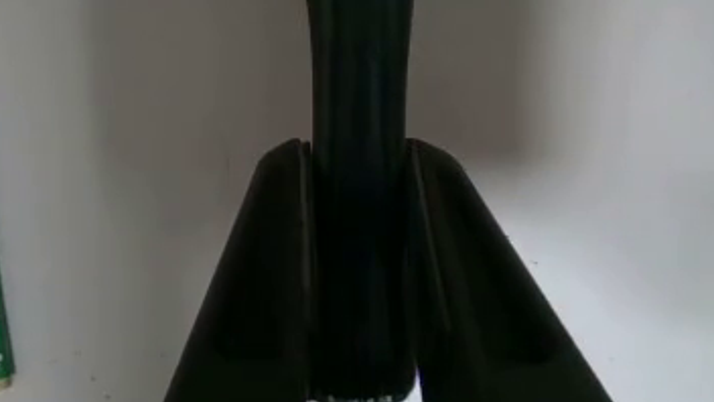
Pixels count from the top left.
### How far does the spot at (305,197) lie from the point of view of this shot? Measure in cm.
approx. 11.6 centimeters

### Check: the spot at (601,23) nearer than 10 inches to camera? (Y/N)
Y

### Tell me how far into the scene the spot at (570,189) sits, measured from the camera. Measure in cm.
approx. 16.8 centimeters

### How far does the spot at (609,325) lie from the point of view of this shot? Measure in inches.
approx. 7.0 inches

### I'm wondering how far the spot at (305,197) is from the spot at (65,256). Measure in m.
approx. 0.077 meters

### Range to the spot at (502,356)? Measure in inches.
approx. 3.6 inches

